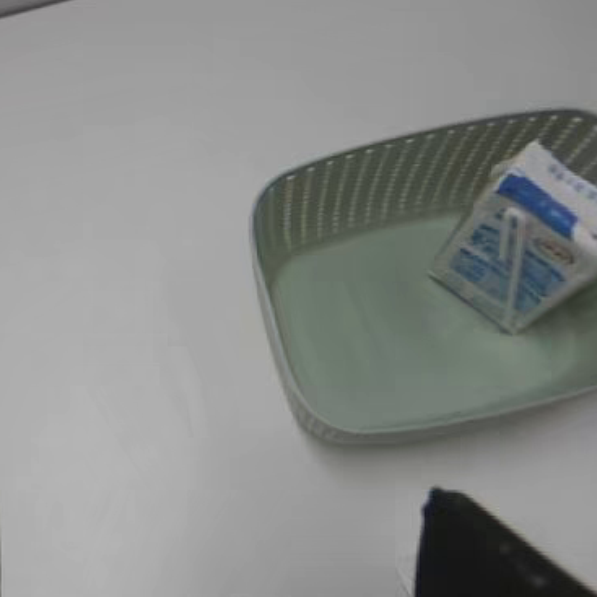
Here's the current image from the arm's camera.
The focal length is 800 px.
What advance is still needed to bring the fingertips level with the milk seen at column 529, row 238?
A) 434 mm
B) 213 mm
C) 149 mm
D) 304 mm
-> D) 304 mm
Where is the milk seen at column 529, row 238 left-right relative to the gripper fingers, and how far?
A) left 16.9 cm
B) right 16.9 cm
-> B) right 16.9 cm
